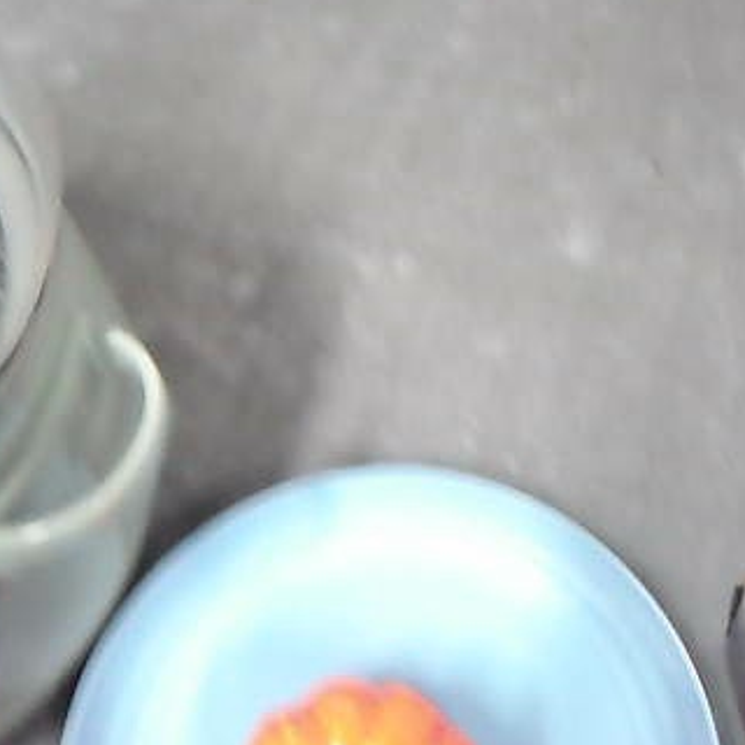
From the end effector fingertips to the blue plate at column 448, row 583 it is two hundred thirty-five millimetres.
